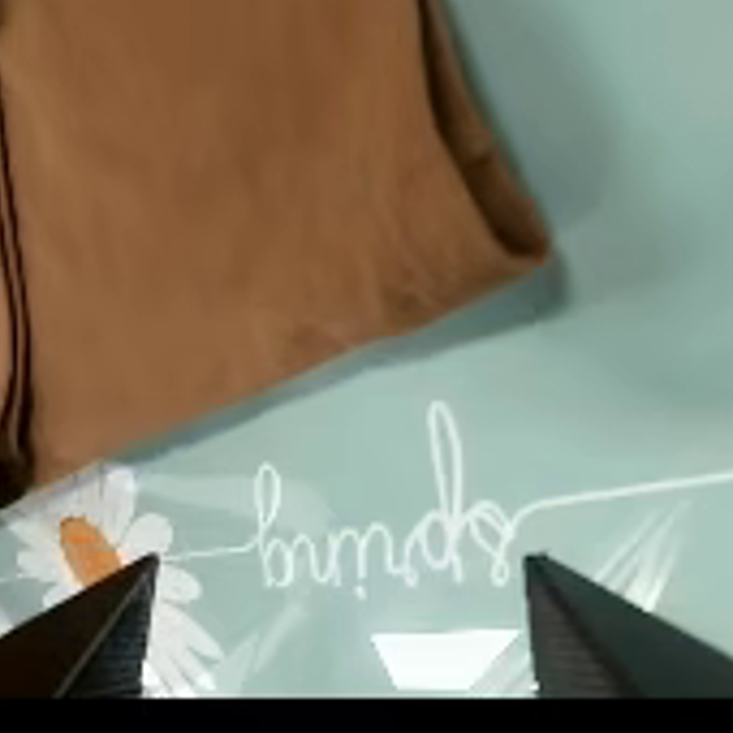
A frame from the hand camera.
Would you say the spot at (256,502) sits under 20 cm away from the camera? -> No.
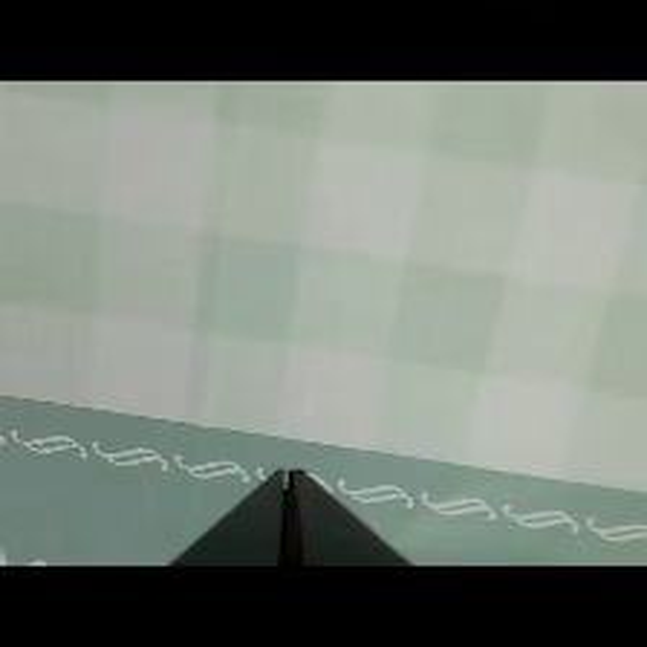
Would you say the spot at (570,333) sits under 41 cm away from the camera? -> Yes.
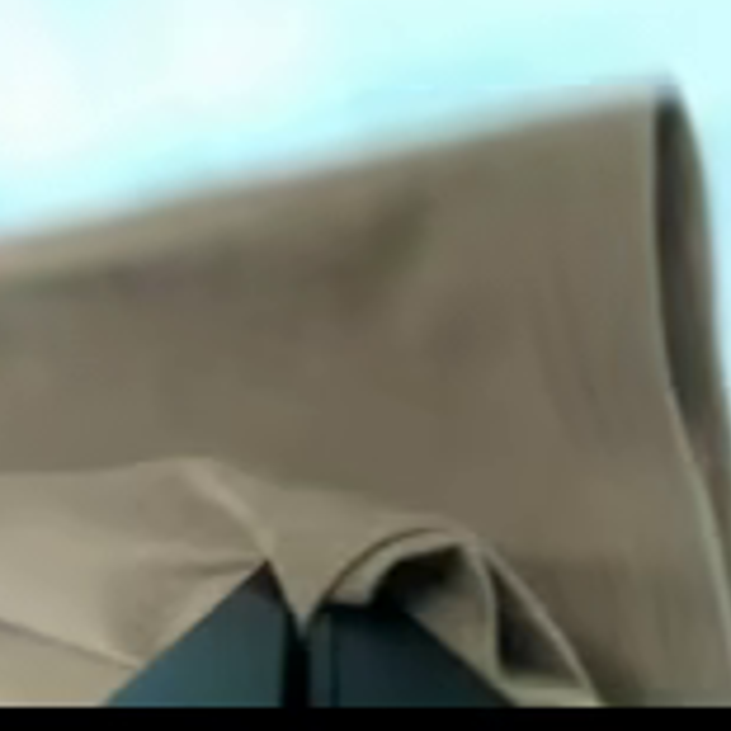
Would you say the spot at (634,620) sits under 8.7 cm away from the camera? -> No.
